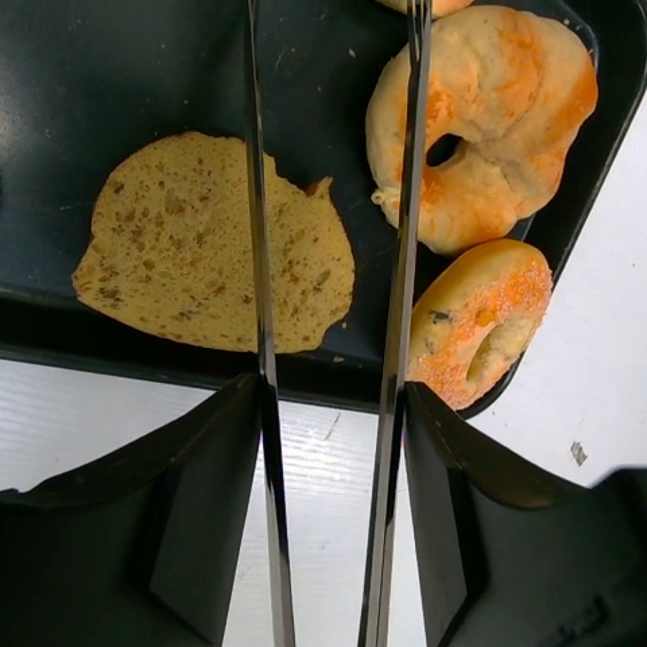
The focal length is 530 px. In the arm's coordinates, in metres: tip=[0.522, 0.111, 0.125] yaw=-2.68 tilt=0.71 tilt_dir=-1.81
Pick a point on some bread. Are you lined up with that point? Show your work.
Bread: pixel (166, 268)
Going straight down, the gripper lands at: (242, 308)
Error right in the picture ≈ -0.028 m
Error up in the picture ≈ 0.021 m
Picture right, in the arm's axes = (cos(yaw), sin(yaw)) = (cos(-2.68), sin(-2.68)) = (-0.895, -0.445)
Picture up, in the arm's axes = (-sin(yaw), cos(yaw)) = (0.445, -0.895)
Move = error right × picture right + error up × picture up = -0.028 × (-0.895, -0.445) + 0.021 × (0.445, -0.895) = (0.034, -0.006) m
Target = tip + move = (0.522, 0.111) + (0.034, -0.006) = (0.556, 0.105) m
Distance to move = √(0.034² + (-0.006)²) = 0.035 m
Lined up (within 0.02 m)? 0.035 ≥ 0.02, so no
